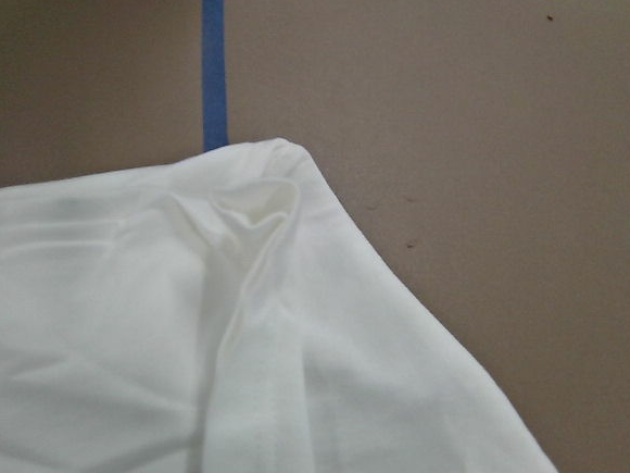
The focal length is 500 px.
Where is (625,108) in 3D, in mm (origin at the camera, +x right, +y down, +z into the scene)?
(161, -67, 260)

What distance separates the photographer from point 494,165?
0.741 feet

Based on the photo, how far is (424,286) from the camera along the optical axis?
0.193 m

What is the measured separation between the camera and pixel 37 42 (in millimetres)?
208

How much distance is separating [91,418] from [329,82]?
0.541 feet

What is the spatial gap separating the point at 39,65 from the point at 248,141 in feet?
0.296

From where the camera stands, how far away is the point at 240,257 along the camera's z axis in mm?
182

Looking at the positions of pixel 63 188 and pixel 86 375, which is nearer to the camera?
pixel 86 375

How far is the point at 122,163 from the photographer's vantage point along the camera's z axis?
0.627 ft

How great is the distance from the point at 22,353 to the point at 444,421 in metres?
0.138

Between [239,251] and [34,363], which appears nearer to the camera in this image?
[34,363]

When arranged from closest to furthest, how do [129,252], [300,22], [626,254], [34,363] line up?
[34,363] < [129,252] < [626,254] < [300,22]

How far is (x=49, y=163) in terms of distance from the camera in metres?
0.185

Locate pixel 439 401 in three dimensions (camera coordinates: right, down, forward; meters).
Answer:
(0.043, 0.057, 0.173)

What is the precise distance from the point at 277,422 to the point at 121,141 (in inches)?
4.73

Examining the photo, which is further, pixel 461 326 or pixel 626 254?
pixel 626 254

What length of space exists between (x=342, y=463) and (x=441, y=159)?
131mm

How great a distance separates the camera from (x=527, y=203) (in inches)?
8.66

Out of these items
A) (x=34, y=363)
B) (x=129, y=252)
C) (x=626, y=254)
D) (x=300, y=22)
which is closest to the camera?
(x=34, y=363)

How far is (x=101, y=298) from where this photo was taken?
16.7 cm

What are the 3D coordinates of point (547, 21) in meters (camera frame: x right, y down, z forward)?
(0.131, -0.121, 0.280)

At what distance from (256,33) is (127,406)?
170mm

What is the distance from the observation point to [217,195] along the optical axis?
0.620ft
